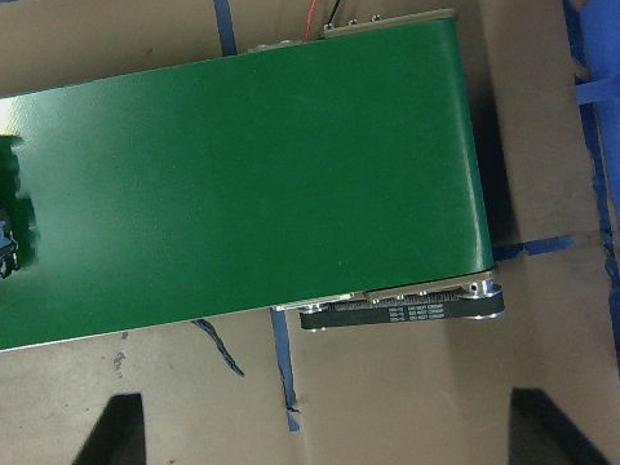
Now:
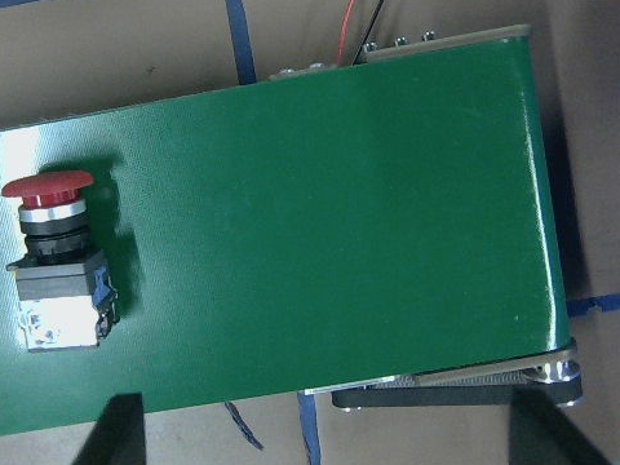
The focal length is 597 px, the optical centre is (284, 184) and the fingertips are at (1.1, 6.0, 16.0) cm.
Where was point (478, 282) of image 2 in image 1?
[415, 216]
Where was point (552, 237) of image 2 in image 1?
[476, 180]
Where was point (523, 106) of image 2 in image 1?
[451, 73]
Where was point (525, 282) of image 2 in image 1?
[452, 216]
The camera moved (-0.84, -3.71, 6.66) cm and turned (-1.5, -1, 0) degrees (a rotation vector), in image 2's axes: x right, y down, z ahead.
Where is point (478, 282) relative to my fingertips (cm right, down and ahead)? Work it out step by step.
Same point in image 1: (415, 216)
Lens distortion: small
Corrected for the turn = (415, 216) rotated by (1.5, 1, 0) degrees = (426, 200)
Parallax in y = 200 − 282 = -82 px
Pixels from centre = 200 − 184 = 16 px
Depth = (focal length × move down − pixels from centre × move ahead) / parallax = (597 × (-3.71) − 16 × 6.66) / (-82) = (-2214.87 − 106.56) / (-82) = -2321.43 / (-82) = 28.3 cm
Right of the camera = (x − centre x) × depth / focal length = (478 − 284) × 28.3 / 597 = 9.2 cm
Down from the camera = (y − centre y) × depth / focal length = (282 − 184) × 28.3 / 597 = 4.6 cm
Offset = (right, down, depth) − fingertips = (9.2, 4.6, 28.3) − (1.1, 6.0, 16.0) = (8.1, -1.4, 12.3) cm
If I closed now, would that point be between the fingertips? no
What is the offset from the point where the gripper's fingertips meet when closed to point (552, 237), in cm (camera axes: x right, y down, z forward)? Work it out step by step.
Same point in image 1: (476, 180)
Lens distortion: small
Corrected for the turn = (476, 180) rotated by (1.5, 1, 0) degrees = (488, 164)
Parallax in y = 164 − 237 = -73 px
Pixels from centre = 164 − 184 = -20 px
Depth = (focal length × move down − pixels from centre × move ahead) / parallax = (597 × (-3.71) − (-20) × 6.66) / (-73) = (-2214.87 − (-133.2)) / (-73) = -2081.67 / (-73) = 28.5 cm
Right of the camera = (x − centre x) × depth / focal length = (552 − 284) × 28.5 / 597 = 12.8 cm
Down from the camera = (y − centre y) × depth / focal length = (237 − 184) × 28.5 / 597 = 2.5 cm
Offset = (right, down, depth) − fingertips = (12.8, 2.5, 28.5) − (1.1, 6.0, 16.0) = (11.7, -3.5, 12.5) cm
If I closed now, would that point be between the fingertips? no
